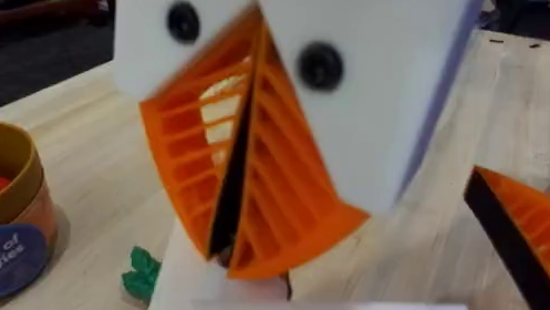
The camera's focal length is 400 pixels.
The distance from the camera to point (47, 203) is 33.9cm.
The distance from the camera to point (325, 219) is 11.7cm.
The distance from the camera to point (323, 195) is 11.7cm.
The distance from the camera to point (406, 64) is 8.4cm.
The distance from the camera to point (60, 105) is 58.4cm.
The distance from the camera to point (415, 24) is 8.0cm.
